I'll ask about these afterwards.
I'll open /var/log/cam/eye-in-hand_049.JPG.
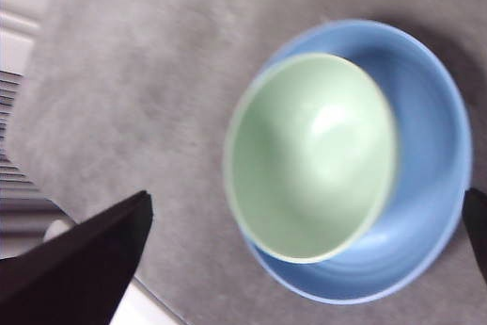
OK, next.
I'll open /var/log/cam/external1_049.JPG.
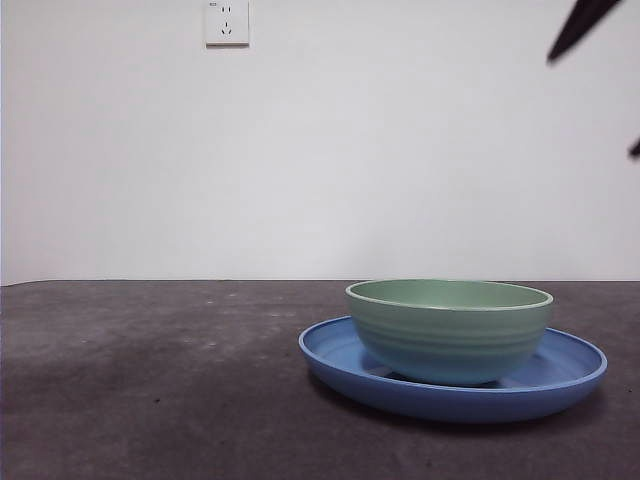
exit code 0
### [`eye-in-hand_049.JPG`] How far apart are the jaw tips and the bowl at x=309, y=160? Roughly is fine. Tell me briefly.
About 219 millimeters.

